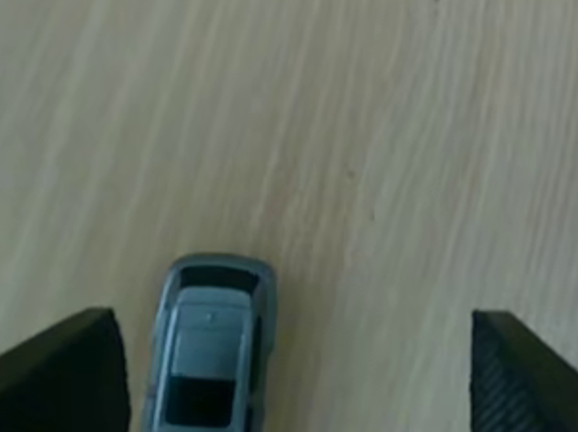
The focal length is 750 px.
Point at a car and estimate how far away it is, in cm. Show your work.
Pixel: (214, 331)
Opposite edges: (145, 405), (261, 419)
Size in the image = √((261 - 145)² + (419 - 405)²) = 117 px
Actual size ≈ 2.5 cm
Distance from the camera = focal length × actual size / size in the image = 750 × 2.5 / 117 = 16.0 cm
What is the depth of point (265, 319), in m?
0.168
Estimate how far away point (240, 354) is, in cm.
16.1
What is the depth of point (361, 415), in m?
0.183
